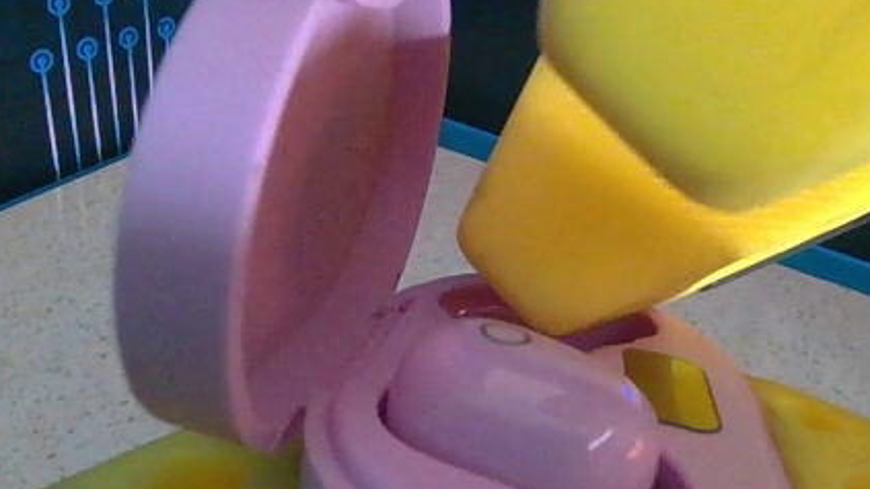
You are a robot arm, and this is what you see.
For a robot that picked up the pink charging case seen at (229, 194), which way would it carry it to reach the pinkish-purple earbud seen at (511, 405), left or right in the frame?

right

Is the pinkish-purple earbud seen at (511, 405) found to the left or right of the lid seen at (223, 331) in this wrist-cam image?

right

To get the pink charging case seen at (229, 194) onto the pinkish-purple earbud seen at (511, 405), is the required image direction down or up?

down

